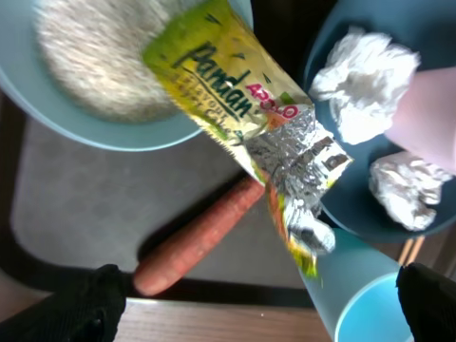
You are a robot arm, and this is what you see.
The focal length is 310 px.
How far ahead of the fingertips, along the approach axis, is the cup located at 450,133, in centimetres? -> 9.8
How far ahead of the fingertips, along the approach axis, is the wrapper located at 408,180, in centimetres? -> 14.0
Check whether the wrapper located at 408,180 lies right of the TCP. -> Yep
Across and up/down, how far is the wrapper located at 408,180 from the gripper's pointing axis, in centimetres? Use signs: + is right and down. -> 11.5, 3.8
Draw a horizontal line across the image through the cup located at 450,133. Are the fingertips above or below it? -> Below
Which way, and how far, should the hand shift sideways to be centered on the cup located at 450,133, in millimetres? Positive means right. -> 111
